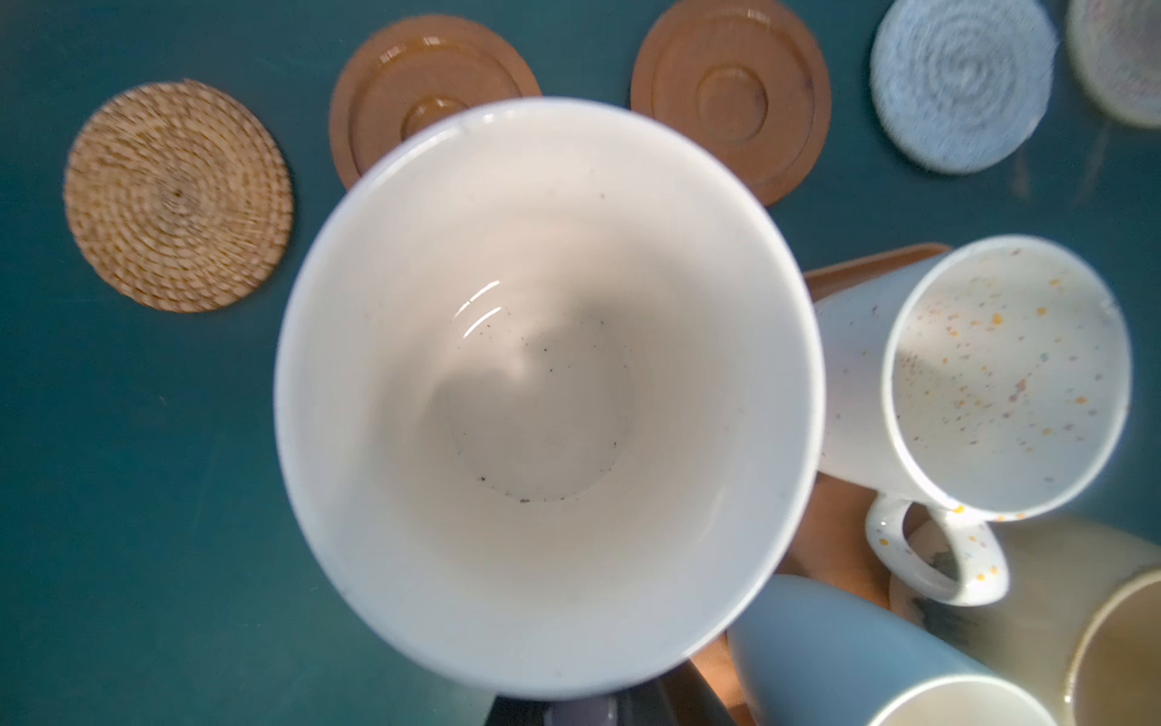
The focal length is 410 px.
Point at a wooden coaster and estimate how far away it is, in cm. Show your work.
Position in the image: (403, 82)
Endpoints: (329, 126), (505, 41)
Apparent size = sqrt((505 - 329)**2 + (126 - 41)**2) = 195 px
Real size ~ 9.7 cm
Depth = focal length * real size / apparent size = 410 * 9.7 / 195 = 20.4 cm
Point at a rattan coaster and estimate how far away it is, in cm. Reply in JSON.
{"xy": [177, 195], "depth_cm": 20.2}
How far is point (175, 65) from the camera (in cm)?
20.5
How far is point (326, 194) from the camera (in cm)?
21.1
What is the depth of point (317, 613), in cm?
21.6
